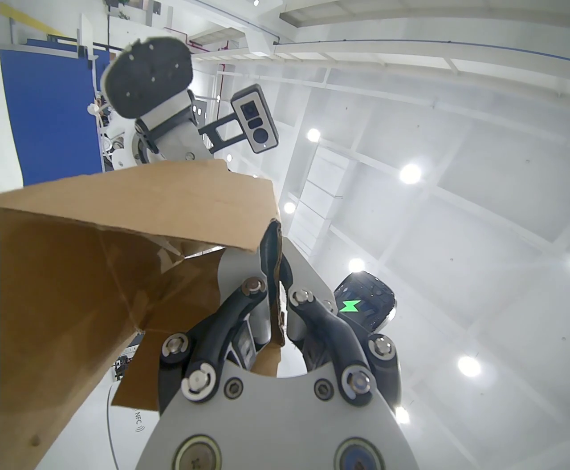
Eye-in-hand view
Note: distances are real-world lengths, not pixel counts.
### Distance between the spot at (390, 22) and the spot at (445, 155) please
Approximately 3.95 metres.

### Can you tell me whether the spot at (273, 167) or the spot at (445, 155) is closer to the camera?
Pretty sure it's the spot at (445, 155).

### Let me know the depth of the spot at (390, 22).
Maybe 5.25 metres.

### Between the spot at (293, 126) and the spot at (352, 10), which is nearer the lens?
The spot at (352, 10) sits closer.

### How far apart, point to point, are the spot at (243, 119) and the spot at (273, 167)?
Roughly 10.15 metres.

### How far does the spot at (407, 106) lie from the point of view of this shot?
I'd say 6.46 metres.

